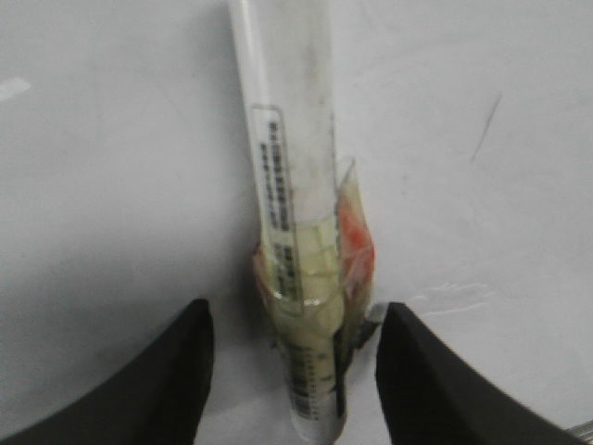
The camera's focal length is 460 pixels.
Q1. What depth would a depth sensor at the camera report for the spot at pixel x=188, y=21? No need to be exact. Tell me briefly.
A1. The depth of the spot at pixel x=188, y=21 is 9 centimeters.

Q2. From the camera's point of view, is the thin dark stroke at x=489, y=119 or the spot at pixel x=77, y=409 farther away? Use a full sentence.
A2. Ranking the spot at pixel x=77, y=409 and the thin dark stroke at x=489, y=119 by depth, the farther comes out as the thin dark stroke at x=489, y=119.

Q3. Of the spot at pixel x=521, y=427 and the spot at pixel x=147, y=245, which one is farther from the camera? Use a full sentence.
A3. Looking at the spot at pixel x=147, y=245 and the spot at pixel x=521, y=427, the one further back is the spot at pixel x=147, y=245.

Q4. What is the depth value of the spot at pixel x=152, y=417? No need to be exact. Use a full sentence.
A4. The spot at pixel x=152, y=417 is at a depth of 7 centimeters.

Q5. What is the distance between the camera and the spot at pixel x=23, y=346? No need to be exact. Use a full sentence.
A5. The spot at pixel x=23, y=346 has a depth from the camera of 11 centimeters.

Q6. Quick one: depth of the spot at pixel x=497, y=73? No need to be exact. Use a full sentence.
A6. From the lens, the spot at pixel x=497, y=73 is about 10 centimeters away.

